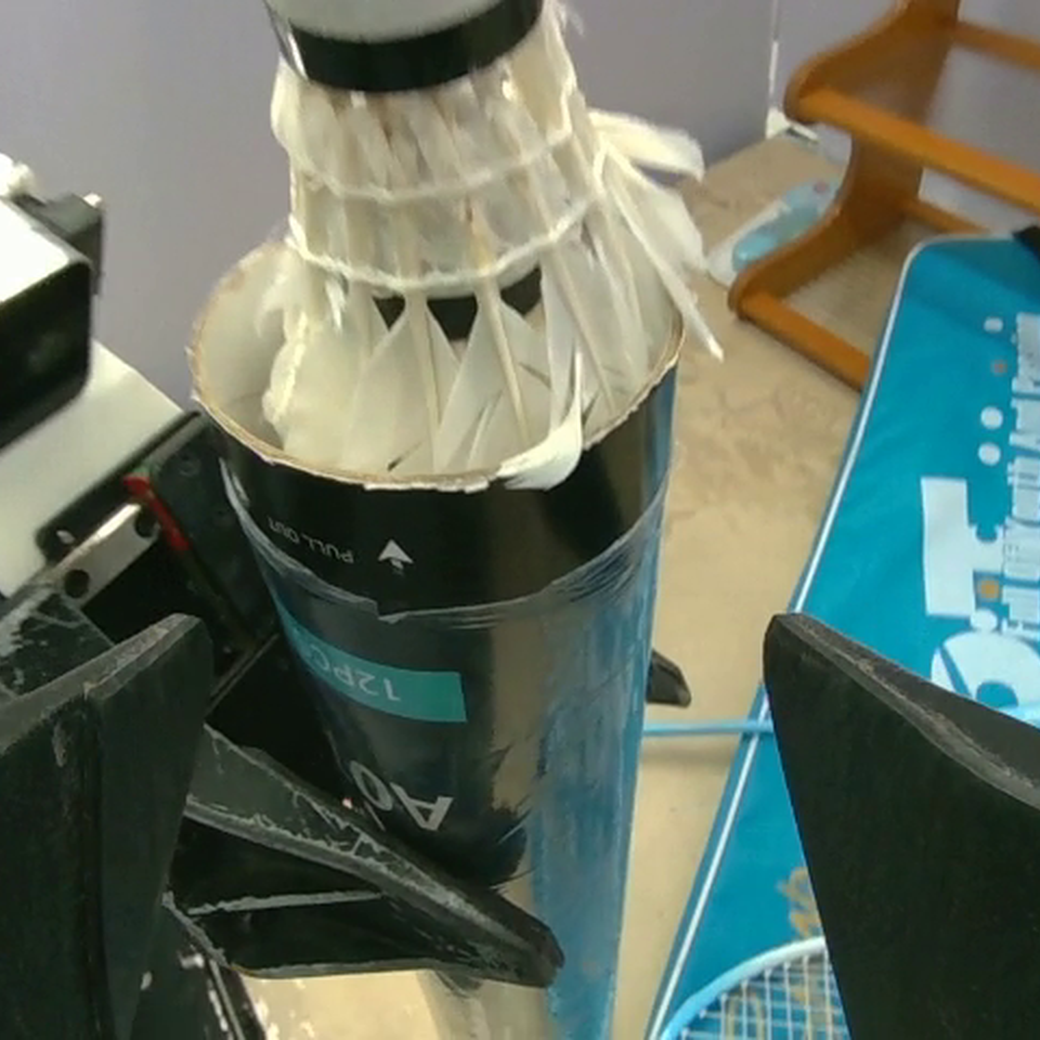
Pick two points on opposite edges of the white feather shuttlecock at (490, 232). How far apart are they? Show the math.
Real span ≈ 4.5 cm
Endpoints: (490, 66), (490, 471)
Span in pixels = 471 − 66 = 405 px
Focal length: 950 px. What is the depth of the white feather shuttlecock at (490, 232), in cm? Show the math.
Distance from the camera = focal length × real span ÷ span in pixels = 950 × 4.5 ÷ 405 = 10.6 cm
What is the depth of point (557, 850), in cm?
18.0
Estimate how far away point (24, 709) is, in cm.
10.2
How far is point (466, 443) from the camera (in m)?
0.114
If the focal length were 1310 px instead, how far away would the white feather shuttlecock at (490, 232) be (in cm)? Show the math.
Distance from the camera = focal length × real span ÷ span in pixels = 1310 × 4.5 ÷ 405 = 14.6 cm
